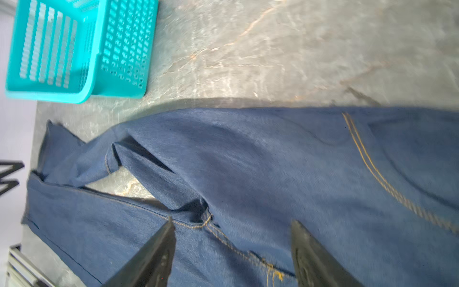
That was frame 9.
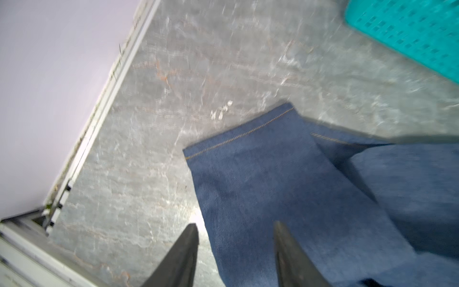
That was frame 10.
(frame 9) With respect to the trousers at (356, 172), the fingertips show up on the left side of the frame.
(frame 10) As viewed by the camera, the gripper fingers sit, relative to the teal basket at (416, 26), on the left.
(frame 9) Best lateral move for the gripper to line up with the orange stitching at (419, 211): right.
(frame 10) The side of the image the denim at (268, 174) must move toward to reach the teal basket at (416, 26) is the right.
